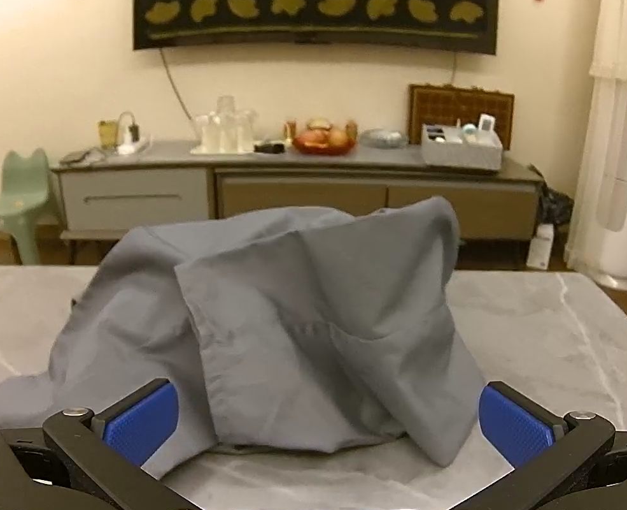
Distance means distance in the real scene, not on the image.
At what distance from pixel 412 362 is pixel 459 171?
128.2 cm

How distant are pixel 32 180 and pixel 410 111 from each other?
65.48 inches

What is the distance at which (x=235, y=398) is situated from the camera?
1.365ft

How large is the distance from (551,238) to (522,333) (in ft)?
4.482

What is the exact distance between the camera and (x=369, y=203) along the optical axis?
5.285 feet

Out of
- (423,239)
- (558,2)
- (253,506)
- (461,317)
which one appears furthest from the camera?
(558,2)

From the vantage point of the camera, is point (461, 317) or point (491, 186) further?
point (491, 186)

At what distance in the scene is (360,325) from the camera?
0.443 meters

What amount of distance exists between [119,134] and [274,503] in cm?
179.2

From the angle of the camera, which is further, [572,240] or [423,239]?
[572,240]

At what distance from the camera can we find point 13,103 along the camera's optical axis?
1.789 m

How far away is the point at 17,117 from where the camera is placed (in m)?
1.817

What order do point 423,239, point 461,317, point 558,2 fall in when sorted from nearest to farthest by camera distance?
point 423,239
point 461,317
point 558,2

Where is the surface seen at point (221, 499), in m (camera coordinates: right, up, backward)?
(-0.082, -0.215, -0.372)

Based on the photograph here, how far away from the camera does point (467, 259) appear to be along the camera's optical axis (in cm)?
174.1

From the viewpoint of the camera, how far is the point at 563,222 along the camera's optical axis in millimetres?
1853

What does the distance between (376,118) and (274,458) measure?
1610mm

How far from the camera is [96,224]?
1700 millimetres

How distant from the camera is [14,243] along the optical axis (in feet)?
6.153

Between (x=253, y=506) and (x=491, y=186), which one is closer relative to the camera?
(x=253, y=506)

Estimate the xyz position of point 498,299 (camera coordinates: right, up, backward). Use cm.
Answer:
(28.8, -6.7, -69.6)

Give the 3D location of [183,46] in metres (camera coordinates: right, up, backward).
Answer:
(-0.498, 0.798, -1.634)

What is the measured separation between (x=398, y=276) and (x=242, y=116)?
1328mm
